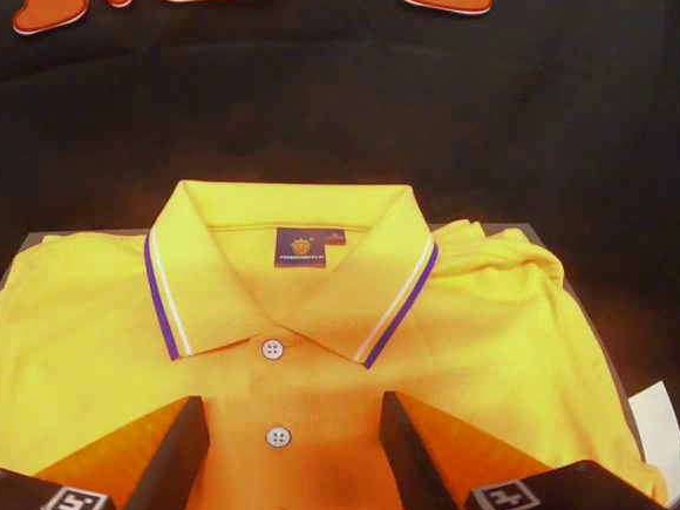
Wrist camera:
Point (463,24) vs point (522,203): is the first one farther from the camera?
No
Would point (395,97) be more than 100 cm from the camera in this shot?
No
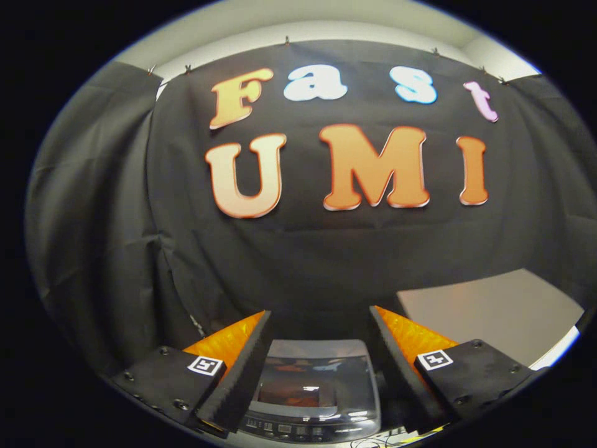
Point (209,252) vs point (289,190): is the first one farther from the camera?
Yes
Would point (420,210) be more than 90 cm from the camera in this shot?
No
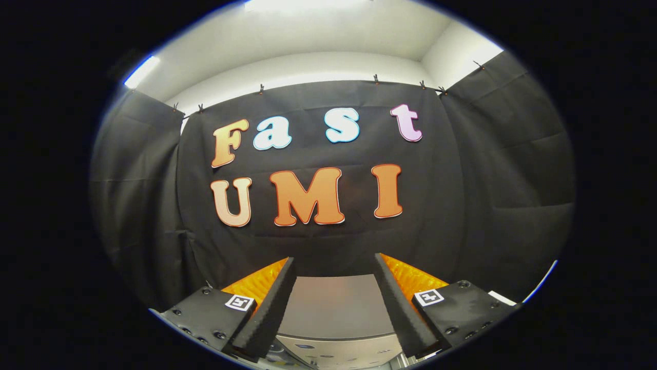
Would point (297,89) be more than 200 cm from the camera in this shot?
No
